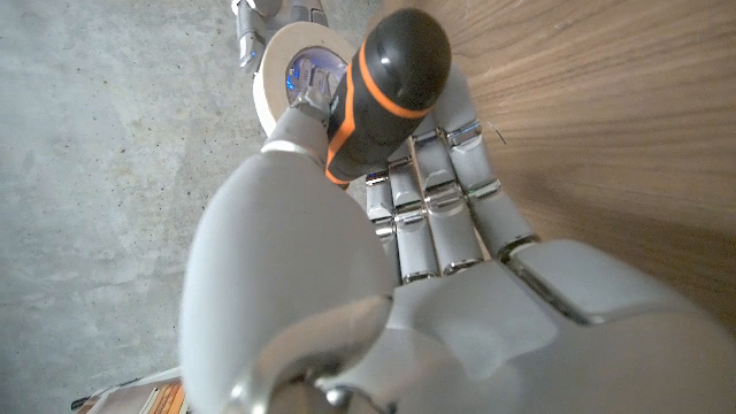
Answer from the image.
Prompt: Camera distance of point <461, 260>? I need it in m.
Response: 0.094 m

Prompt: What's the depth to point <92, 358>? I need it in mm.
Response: 834 mm

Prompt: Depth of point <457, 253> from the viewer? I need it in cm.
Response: 9.5 cm

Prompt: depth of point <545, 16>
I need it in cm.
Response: 20.4 cm

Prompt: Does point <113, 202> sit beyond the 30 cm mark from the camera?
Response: yes

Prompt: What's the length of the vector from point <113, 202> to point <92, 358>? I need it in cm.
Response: 49.3 cm

